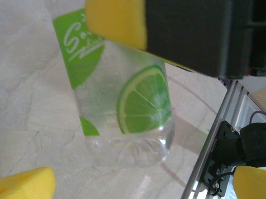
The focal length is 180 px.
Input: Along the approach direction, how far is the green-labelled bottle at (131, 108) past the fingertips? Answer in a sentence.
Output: It's 2.5 centimetres.
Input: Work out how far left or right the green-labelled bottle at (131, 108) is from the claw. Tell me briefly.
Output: 0.7 centimetres to the left or so.
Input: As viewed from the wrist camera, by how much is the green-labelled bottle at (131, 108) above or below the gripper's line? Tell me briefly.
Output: About 2.7 centimetres up.
